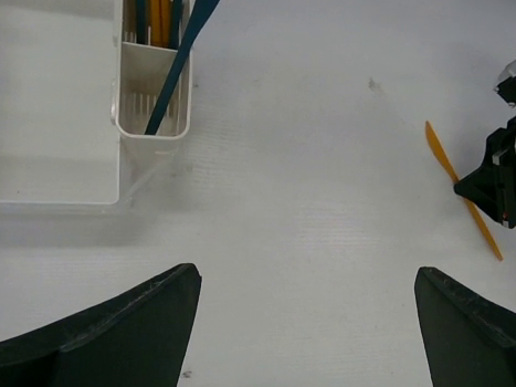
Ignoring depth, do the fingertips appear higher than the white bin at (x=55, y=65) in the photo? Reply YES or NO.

NO.

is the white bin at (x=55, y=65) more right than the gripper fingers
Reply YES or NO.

NO.

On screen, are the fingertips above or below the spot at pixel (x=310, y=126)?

Below.

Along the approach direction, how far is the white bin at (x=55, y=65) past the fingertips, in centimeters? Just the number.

26.5

